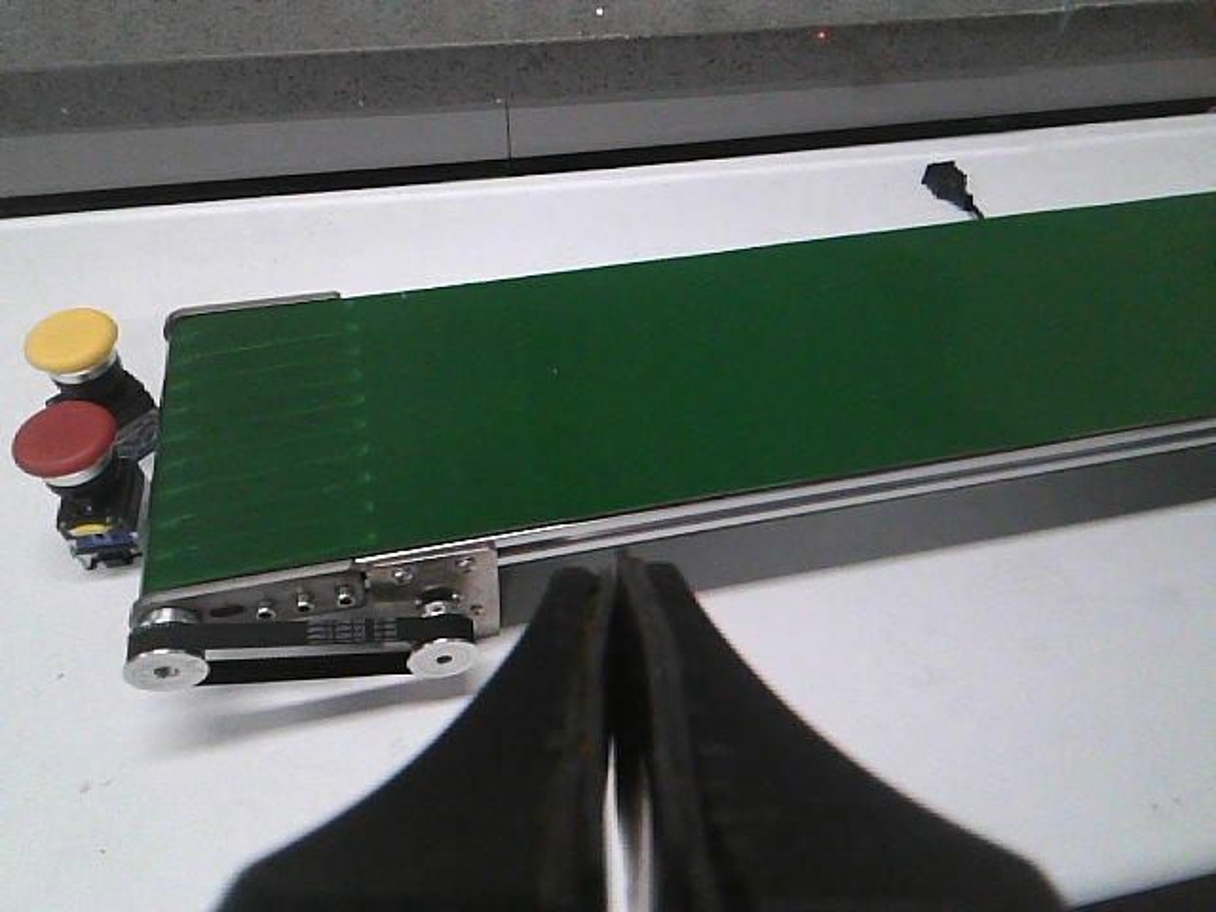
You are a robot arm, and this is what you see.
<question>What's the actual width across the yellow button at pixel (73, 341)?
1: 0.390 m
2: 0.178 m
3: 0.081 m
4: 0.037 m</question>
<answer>4</answer>
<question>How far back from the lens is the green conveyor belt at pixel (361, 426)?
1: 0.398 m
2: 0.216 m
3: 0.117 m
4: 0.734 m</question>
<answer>1</answer>
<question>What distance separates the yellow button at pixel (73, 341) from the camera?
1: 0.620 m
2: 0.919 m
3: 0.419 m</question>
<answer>3</answer>
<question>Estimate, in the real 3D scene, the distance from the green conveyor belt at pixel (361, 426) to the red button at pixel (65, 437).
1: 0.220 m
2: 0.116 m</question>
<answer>2</answer>
